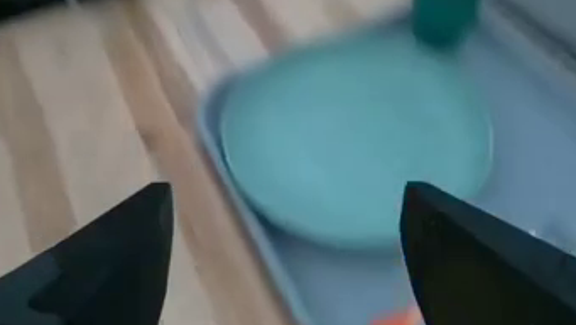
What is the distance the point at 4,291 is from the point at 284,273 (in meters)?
0.420

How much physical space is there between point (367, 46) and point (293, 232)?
0.241m

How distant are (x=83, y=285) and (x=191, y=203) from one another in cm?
47.3

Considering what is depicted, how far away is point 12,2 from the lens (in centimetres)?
72.0

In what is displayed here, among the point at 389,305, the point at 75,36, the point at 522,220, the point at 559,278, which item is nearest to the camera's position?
the point at 559,278

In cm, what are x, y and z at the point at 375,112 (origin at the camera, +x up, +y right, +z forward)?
(5.3, 9.1, 58.6)

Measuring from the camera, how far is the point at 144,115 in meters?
0.608

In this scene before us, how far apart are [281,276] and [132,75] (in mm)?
326

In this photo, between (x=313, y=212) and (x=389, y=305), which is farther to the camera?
(x=313, y=212)

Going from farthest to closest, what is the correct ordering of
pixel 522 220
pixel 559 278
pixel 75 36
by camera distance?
pixel 75 36 > pixel 522 220 > pixel 559 278

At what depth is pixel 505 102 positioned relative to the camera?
23.21 inches

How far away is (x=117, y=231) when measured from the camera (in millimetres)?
83

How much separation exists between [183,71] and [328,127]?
0.196 meters

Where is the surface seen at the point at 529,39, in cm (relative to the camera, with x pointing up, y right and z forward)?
(13.6, 26.5, 61.8)

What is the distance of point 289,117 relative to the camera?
1.931 feet

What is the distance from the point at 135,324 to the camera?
0.086 meters

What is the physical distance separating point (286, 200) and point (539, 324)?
456 mm

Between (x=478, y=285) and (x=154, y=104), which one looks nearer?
(x=478, y=285)

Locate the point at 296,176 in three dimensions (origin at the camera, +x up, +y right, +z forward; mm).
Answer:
(-13, 7, 542)

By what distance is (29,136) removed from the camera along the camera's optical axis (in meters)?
0.598

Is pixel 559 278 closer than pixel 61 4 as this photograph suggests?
Yes

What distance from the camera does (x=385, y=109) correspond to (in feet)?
1.930

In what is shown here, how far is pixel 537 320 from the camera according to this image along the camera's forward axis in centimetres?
6.5
